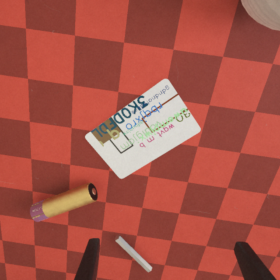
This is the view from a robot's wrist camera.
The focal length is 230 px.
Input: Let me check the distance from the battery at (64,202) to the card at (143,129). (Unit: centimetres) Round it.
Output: 10 cm
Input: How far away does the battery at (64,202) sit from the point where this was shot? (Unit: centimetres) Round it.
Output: 21 cm
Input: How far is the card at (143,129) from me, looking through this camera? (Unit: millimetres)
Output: 197 mm
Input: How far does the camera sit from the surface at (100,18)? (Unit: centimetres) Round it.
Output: 16 cm
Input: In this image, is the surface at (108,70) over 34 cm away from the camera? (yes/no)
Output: no
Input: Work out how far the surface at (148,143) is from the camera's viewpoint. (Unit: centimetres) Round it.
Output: 20 cm
